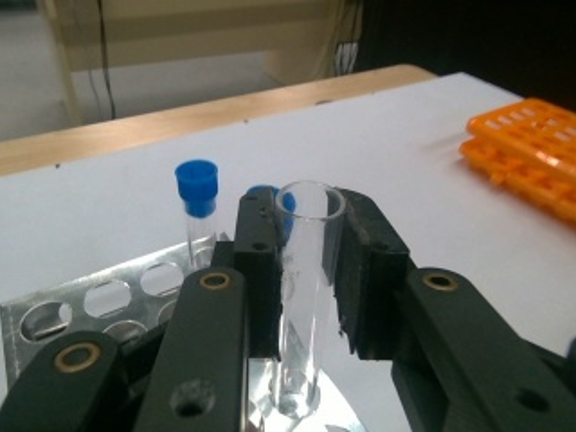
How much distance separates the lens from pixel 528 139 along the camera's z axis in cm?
37.1

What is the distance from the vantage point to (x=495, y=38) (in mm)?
1171

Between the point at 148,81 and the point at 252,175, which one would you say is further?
the point at 148,81

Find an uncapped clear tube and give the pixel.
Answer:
(306,297)

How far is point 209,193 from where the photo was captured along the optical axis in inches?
5.89

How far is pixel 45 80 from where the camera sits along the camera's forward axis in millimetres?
2053

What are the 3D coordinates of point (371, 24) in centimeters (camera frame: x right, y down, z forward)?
(29.4, -67.8, 139.8)

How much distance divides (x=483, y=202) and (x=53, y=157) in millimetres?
423

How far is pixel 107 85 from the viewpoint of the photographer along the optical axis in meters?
1.42

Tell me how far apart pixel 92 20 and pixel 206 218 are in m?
1.46

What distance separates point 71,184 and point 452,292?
33.6cm

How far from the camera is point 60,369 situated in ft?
0.18

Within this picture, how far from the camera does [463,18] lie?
48.93 inches

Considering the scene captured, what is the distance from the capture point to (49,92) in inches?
76.11

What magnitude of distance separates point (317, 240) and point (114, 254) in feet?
0.73

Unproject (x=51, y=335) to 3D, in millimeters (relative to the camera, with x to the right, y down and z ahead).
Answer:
(-90, 45, 142)

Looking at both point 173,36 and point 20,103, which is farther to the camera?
point 20,103

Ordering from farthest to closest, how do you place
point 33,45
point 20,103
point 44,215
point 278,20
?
point 33,45
point 20,103
point 278,20
point 44,215
